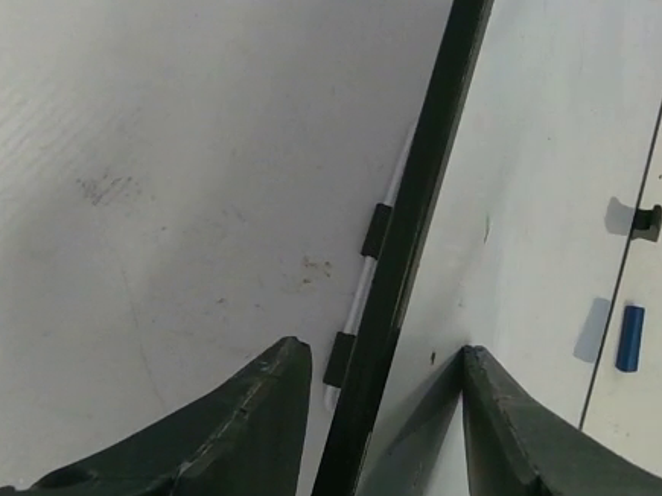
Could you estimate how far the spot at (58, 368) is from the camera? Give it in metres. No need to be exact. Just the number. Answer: 0.27
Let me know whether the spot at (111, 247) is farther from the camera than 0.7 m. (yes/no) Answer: no
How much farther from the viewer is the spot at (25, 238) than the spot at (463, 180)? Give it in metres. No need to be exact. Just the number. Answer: 0.13
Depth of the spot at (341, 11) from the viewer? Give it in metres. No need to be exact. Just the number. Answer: 0.32
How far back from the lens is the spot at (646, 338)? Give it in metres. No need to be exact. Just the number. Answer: 0.41
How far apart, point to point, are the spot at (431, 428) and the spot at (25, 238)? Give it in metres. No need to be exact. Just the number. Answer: 0.19
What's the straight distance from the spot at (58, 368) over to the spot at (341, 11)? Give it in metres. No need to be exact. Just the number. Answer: 0.20
